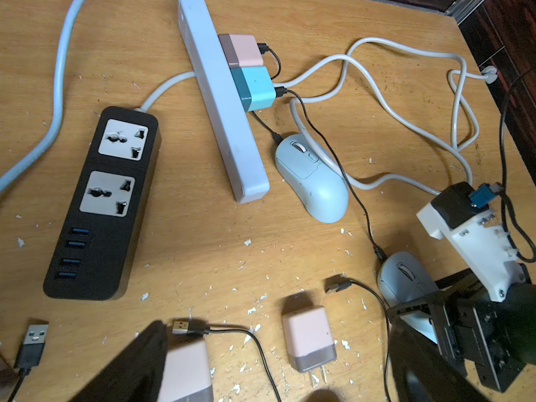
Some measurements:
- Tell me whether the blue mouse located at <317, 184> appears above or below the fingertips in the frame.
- The blue mouse located at <317, 184> appears above the fingertips in the frame.
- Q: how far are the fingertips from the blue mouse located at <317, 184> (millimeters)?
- It measures 197 millimeters.
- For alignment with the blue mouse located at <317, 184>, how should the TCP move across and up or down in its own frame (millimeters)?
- It's 49 millimeters right and 34 millimeters down.
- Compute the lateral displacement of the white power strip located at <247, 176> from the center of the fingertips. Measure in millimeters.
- Roughly 24 millimeters left.
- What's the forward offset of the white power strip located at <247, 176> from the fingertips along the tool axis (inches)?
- Close to 6.1 inches.
